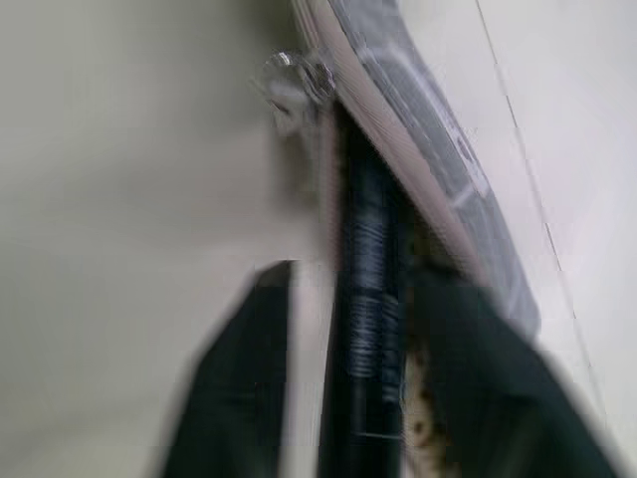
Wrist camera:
1. How far away from the viewer does the black-bodied red marker at pixel [366, 298] sit (inches)? Number only.
3.6
2. What's the camera's distance to the point at [332, 153] (inches)? Number only.
3.8
3. What's the depth of the point at [257, 157] in this frame (inches)? Number only.
6.0
4. Depth estimate for the point at [346, 243], please. Report lengths in inches. Number only.
3.7
5. Does the gap between the lens and the point at [427, 407] exceed 2 inches?
yes
6. So how far away from us is the point at [452, 248] in this picture (inches)? Number only.
3.5
7. Give me the depth of the point at [351, 306]. Report lengths in inches. Number only.
3.6
